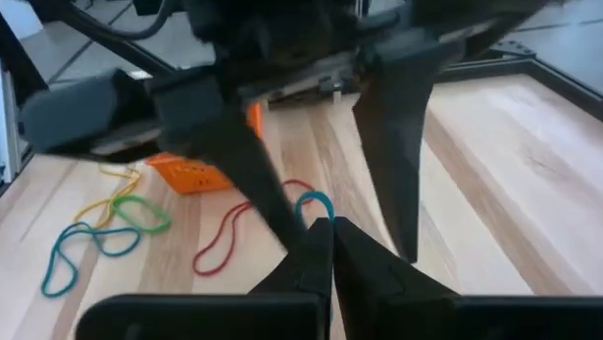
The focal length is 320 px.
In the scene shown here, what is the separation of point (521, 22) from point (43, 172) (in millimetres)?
480

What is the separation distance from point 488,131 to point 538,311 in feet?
1.382

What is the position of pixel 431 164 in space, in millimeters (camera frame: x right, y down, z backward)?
(146, -6, -355)

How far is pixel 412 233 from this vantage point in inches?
4.75

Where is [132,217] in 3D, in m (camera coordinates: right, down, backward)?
(-0.171, 0.048, -0.320)

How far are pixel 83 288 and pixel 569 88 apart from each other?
24.23 inches

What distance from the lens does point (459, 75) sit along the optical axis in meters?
0.495

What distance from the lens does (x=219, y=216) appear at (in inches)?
12.41

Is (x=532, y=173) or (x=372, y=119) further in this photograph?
(x=532, y=173)

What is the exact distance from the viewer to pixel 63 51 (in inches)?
119.05

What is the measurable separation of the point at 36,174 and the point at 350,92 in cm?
42.6

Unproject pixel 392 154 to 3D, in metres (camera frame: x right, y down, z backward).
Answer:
(0.033, -0.006, -0.117)

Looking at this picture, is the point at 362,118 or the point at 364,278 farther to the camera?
the point at 362,118

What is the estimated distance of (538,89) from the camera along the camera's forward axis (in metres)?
0.463

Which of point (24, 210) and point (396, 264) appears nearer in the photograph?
point (396, 264)

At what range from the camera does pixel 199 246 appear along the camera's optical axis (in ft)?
0.951

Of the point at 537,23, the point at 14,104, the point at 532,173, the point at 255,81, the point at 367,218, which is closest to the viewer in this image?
the point at 255,81

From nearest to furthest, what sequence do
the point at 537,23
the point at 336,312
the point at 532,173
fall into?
the point at 336,312, the point at 532,173, the point at 537,23

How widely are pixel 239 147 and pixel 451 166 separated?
11.99 inches

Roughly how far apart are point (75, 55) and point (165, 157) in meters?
3.453

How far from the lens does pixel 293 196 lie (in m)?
0.332

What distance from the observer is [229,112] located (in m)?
0.108

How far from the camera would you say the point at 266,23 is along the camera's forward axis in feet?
0.343
